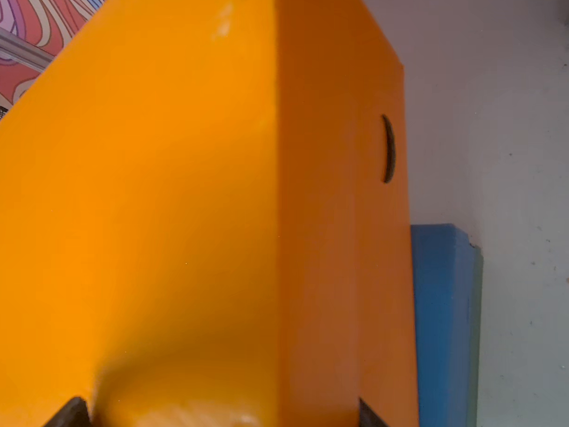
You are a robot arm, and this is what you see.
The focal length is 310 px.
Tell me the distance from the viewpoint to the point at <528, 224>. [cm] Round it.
36
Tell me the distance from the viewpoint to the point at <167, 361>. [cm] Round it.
7
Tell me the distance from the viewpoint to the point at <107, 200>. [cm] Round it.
9
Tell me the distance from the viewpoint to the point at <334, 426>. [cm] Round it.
8
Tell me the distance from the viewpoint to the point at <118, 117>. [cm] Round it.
9
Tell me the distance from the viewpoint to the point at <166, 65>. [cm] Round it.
8
